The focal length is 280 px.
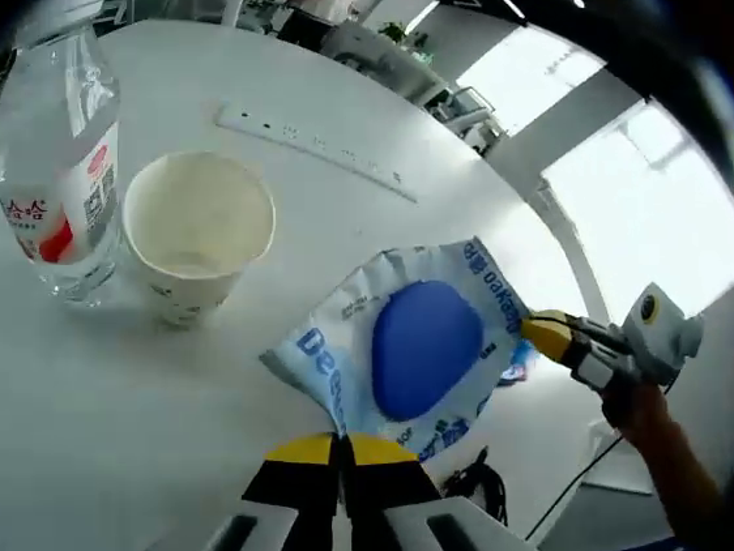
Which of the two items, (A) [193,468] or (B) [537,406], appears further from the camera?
(B) [537,406]

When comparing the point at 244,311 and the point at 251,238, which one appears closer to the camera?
the point at 251,238

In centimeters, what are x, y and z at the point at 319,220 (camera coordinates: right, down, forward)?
(-4.4, -5.2, 25.1)

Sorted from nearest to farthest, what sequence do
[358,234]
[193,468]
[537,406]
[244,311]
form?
1. [193,468]
2. [244,311]
3. [358,234]
4. [537,406]

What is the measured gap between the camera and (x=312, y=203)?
25.8 centimetres

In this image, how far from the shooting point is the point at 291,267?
0.695ft

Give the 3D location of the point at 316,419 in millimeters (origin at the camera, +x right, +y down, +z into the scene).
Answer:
(-34, 97, 167)

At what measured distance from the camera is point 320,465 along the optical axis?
7.6 cm

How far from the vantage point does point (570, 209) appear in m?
1.955

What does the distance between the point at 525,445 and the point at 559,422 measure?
0.151 m

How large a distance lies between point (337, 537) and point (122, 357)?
189mm

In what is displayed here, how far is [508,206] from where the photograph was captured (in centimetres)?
60.3

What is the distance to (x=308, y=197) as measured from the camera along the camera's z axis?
0.259 meters

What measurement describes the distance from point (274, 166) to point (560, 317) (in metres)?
0.305

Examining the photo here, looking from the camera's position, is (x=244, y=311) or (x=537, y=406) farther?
(x=537, y=406)

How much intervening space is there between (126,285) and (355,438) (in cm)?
17.5

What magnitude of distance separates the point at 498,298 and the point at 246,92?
399mm

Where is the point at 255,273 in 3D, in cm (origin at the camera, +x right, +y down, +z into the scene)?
(-8.2, -0.3, 19.2)

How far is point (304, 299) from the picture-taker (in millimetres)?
205

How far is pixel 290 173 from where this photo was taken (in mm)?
263

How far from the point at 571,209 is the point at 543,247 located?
1.945 m

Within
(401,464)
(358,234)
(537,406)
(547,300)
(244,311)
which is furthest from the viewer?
(547,300)

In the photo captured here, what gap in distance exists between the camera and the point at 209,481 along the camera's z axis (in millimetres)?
111
